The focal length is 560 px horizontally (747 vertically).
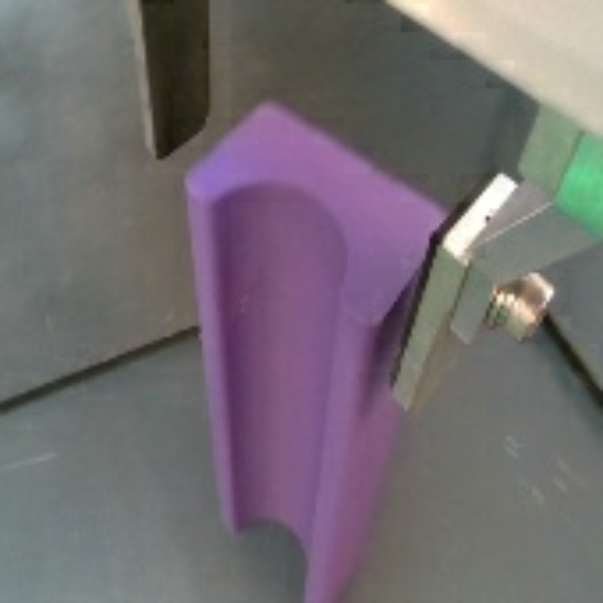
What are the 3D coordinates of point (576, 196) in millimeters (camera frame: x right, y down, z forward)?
(43, -12, 92)

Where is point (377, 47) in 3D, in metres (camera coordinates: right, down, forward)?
(0.043, -0.108, 0.328)

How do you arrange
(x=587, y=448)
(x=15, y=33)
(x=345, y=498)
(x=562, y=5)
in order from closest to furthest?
1. (x=562, y=5)
2. (x=345, y=498)
3. (x=15, y=33)
4. (x=587, y=448)

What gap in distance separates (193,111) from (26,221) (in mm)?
155

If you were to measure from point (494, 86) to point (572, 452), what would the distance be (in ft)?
0.559

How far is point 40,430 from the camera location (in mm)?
271

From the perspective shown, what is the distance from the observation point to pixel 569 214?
3.67 inches

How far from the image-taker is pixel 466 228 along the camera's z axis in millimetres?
107

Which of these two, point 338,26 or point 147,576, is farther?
point 338,26

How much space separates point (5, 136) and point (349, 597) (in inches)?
9.07

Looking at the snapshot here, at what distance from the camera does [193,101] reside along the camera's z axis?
0.507ft

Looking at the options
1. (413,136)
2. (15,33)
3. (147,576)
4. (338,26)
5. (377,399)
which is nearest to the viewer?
(377,399)

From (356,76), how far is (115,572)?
235mm

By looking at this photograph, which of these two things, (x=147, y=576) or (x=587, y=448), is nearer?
(x=147, y=576)

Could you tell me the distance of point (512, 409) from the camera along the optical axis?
11.67 inches

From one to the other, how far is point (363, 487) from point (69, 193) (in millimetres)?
188

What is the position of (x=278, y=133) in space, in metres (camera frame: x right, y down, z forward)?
(-0.007, -0.034, 0.154)

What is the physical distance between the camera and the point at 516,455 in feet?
0.929

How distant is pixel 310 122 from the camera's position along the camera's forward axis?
317 mm

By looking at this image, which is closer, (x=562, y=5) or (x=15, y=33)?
(x=562, y=5)

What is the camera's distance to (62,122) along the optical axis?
27.1 cm

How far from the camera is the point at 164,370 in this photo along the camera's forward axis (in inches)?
11.63

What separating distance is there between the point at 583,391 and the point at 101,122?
0.272 meters
